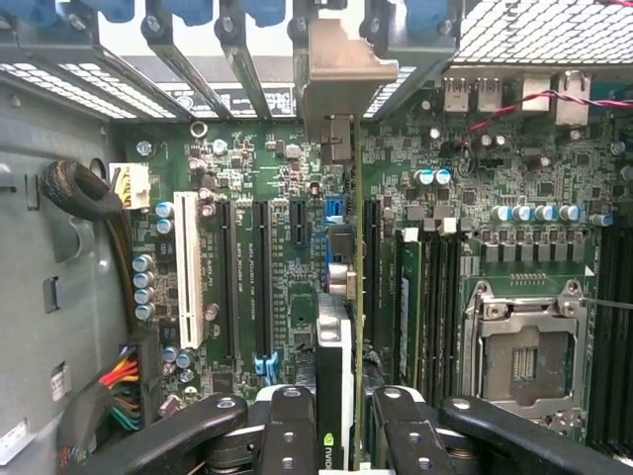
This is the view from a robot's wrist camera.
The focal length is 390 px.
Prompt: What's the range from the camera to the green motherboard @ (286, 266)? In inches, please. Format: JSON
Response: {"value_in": 8.9}

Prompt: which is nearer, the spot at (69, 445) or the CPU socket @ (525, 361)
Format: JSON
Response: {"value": "spot at (69, 445)"}

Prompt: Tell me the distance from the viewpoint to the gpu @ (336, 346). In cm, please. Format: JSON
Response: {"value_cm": 11.9}

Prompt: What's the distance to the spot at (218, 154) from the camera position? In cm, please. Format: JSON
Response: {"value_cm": 21.7}

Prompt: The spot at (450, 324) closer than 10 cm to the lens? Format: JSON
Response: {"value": false}

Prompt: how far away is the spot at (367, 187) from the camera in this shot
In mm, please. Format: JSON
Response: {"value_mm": 222}

